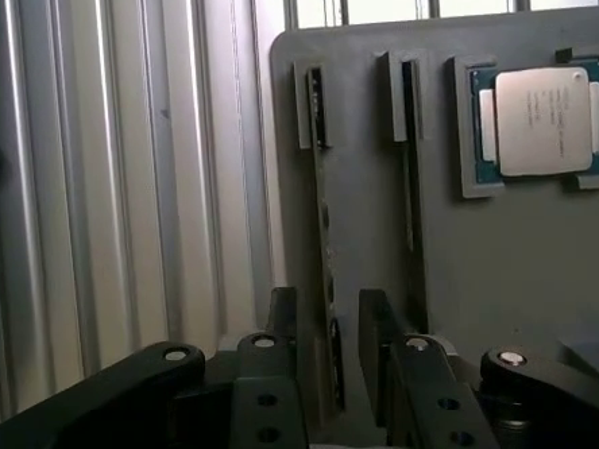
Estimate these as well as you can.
- How broad is the processor chip located at (544, 120)?
- about 3.8 cm
- How far does the processor chip located at (544, 120) lie from the point of view of this shot?
- about 21.0 cm
